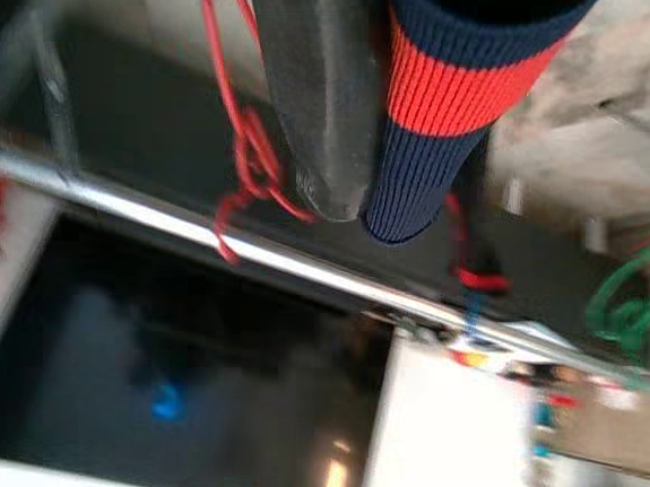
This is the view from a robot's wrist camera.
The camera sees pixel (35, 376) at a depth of 1047 millimeters.
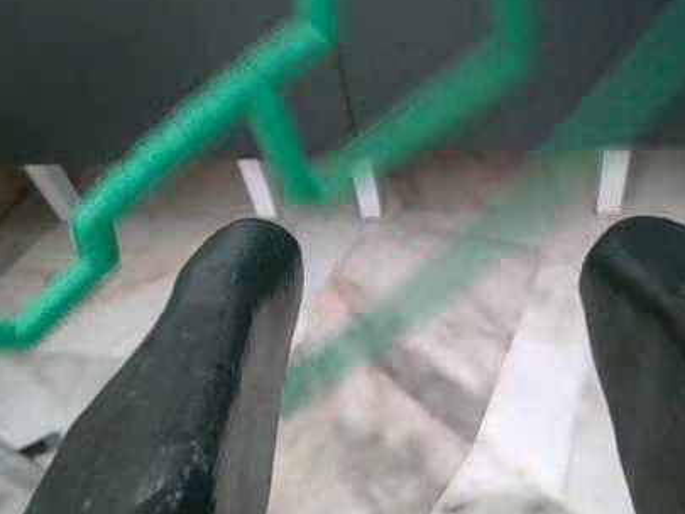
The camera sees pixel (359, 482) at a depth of 813 millimeters.
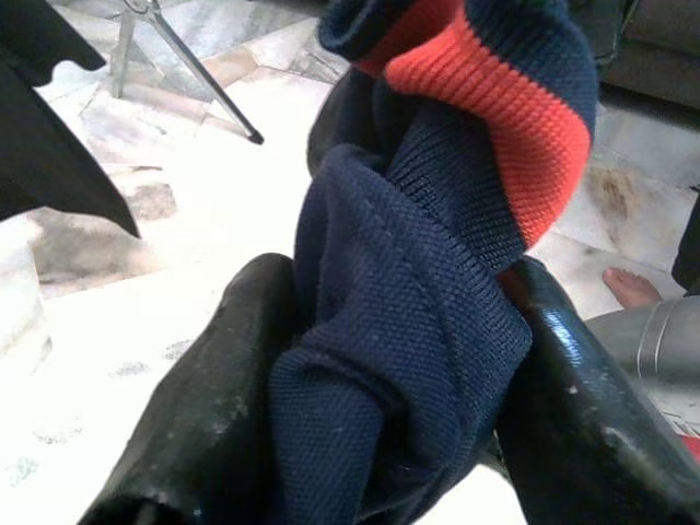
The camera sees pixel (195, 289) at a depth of 878 millimeters.
